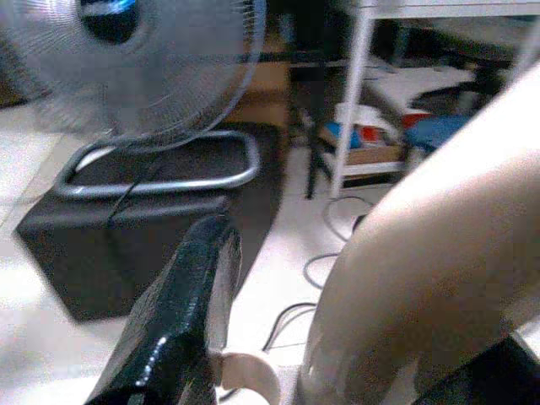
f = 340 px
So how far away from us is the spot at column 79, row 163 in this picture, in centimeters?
74.2 cm
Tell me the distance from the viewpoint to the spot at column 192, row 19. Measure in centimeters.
53.4 cm
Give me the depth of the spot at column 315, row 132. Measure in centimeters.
100.4 cm
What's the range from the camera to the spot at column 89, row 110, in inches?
23.3 in
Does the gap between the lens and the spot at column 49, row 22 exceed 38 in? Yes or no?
no
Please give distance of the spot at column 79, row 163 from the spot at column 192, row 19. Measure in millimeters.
416 mm
